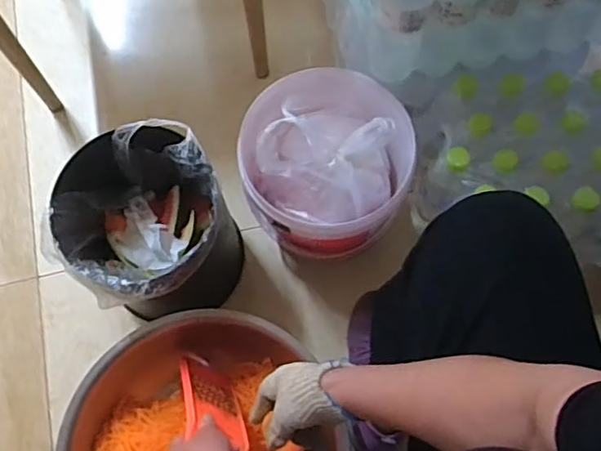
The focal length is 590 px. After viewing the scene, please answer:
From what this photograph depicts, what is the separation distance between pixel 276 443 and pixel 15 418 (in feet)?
1.588

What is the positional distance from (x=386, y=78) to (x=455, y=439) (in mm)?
519

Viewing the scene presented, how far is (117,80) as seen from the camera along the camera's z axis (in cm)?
110.0

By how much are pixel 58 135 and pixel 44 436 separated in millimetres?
514

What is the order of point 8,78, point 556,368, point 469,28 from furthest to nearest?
point 8,78, point 469,28, point 556,368

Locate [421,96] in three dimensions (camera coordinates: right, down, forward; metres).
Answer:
(0.179, -0.191, 0.872)

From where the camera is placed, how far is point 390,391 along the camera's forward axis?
20.98 inches

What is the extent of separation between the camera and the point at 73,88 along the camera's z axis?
109.1 centimetres

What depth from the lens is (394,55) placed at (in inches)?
31.07

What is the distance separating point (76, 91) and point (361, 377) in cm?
81.3

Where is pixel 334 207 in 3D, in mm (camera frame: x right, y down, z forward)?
(47, -25, 824)

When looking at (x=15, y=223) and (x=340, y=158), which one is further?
(x=15, y=223)

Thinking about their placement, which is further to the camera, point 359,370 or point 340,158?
point 340,158

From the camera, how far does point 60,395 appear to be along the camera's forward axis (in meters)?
0.905

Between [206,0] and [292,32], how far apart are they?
204 mm

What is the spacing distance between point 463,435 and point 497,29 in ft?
1.702

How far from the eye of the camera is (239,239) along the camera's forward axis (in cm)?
97.7

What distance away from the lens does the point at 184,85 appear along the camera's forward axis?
3.565 ft

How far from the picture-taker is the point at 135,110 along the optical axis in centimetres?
107.2

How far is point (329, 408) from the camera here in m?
0.580

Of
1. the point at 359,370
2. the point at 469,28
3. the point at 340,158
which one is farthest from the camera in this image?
the point at 340,158

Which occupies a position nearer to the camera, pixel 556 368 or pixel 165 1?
pixel 556 368

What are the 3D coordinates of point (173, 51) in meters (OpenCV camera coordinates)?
(-0.241, -0.329, 1.118)
